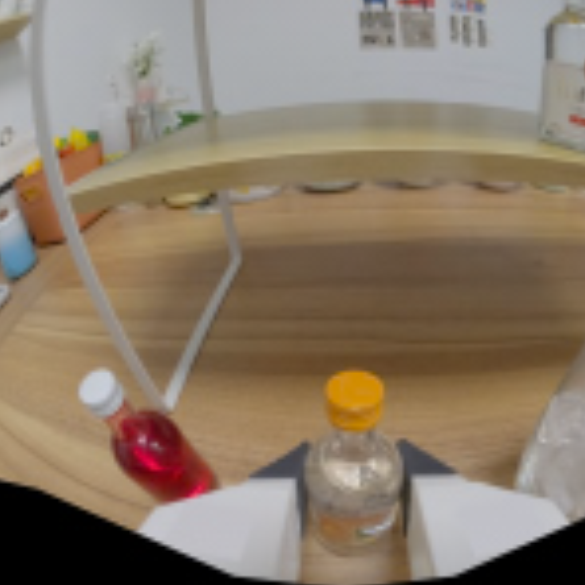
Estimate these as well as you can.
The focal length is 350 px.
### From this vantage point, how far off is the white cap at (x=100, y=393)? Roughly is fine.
Close to 11 cm.

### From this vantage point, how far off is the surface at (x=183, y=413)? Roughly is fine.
Close to 22 cm.

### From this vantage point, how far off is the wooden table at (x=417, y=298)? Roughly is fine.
Close to 29 cm.

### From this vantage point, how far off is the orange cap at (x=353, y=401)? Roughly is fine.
Close to 9 cm.

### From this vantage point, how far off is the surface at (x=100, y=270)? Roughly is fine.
Close to 42 cm.

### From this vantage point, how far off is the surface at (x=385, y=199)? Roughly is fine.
Close to 48 cm.

